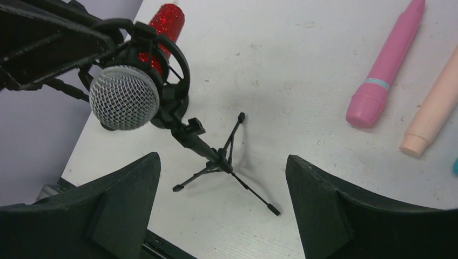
**which closer to fingertip, the glossy pink plastic microphone at (366, 106) or the stand at (185, 133)**
The stand

